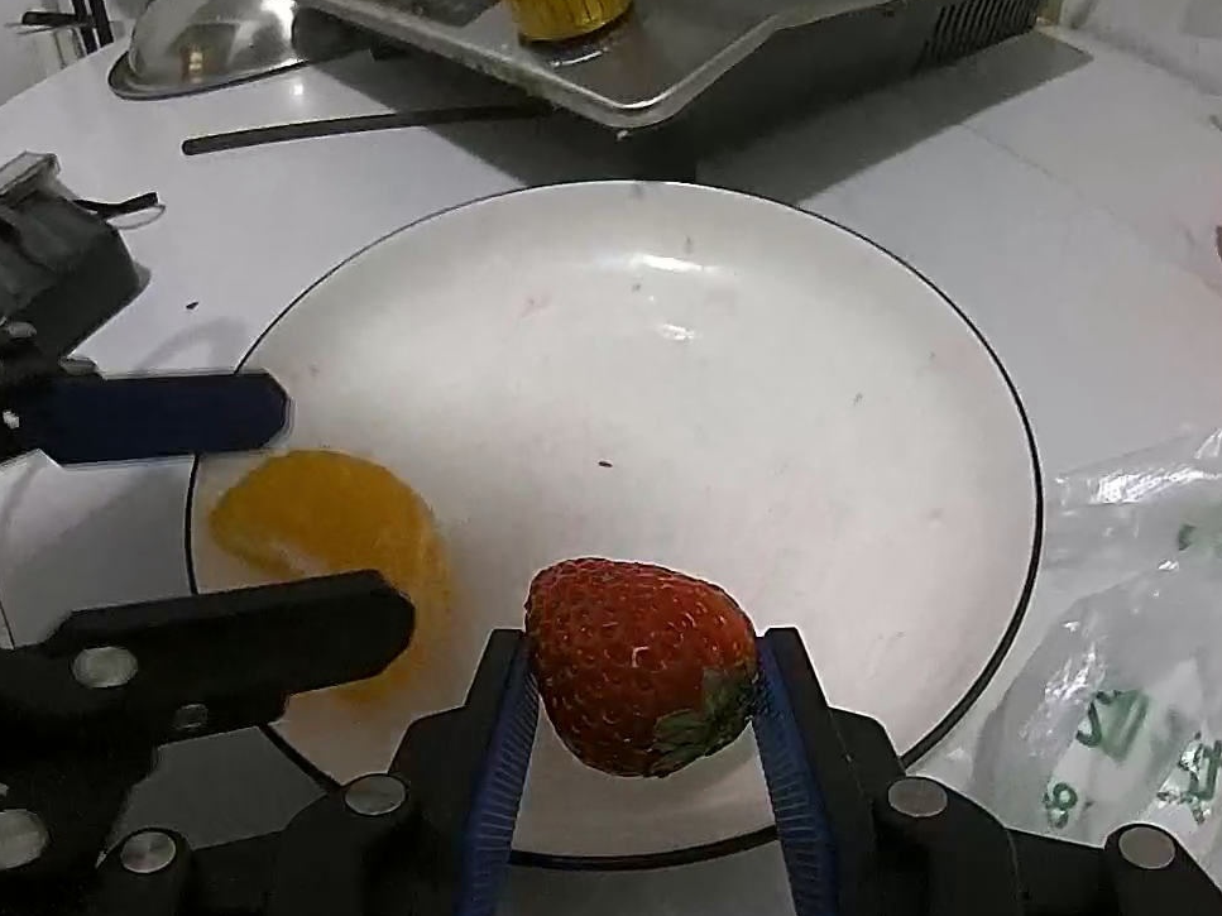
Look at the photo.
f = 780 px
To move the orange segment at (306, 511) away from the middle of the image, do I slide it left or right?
Left
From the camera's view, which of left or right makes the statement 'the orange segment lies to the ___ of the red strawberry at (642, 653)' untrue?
Right
